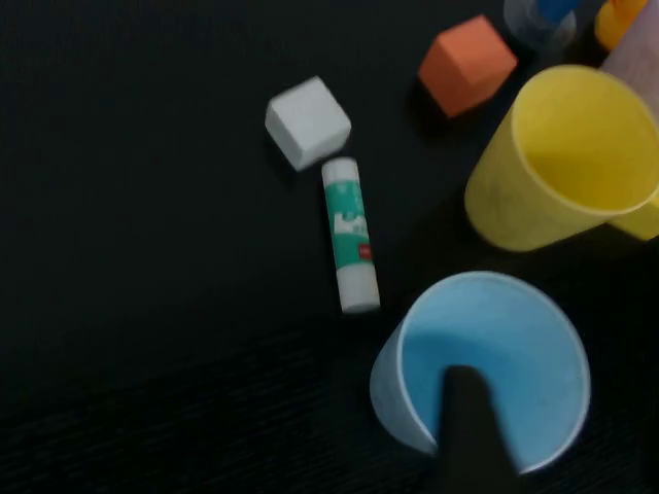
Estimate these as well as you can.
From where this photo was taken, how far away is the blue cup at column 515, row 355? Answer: 0.293 metres.
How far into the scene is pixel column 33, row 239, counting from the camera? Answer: 0.324 metres.
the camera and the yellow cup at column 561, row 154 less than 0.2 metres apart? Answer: Nope.
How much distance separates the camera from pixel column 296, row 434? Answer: 0.307 metres.
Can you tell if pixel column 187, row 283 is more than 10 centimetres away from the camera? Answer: Yep.
